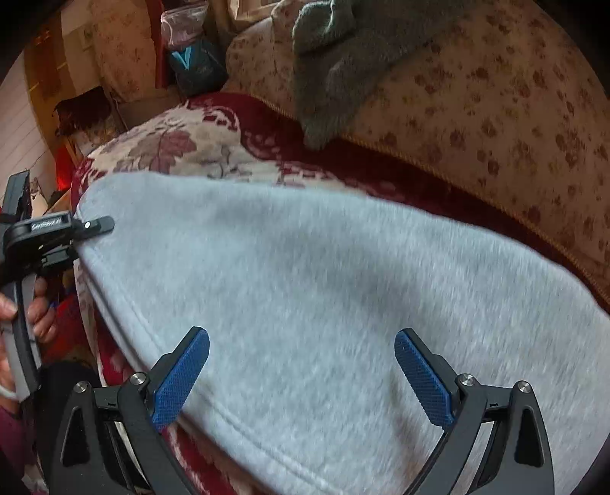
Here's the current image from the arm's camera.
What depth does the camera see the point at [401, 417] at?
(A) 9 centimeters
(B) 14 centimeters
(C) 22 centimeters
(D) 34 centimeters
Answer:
A
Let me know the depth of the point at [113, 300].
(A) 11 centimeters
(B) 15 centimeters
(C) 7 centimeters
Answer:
B
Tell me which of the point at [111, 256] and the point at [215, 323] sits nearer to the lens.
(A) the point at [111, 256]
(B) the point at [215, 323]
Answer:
B
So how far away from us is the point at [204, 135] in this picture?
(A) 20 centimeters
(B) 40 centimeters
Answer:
B
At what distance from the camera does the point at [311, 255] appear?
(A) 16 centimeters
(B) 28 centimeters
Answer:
A
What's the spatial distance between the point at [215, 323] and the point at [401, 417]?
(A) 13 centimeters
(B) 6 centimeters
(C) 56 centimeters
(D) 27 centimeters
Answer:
A
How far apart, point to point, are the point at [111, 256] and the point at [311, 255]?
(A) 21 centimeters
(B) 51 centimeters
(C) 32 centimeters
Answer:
A
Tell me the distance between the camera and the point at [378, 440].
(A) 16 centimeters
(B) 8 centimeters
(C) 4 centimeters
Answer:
B
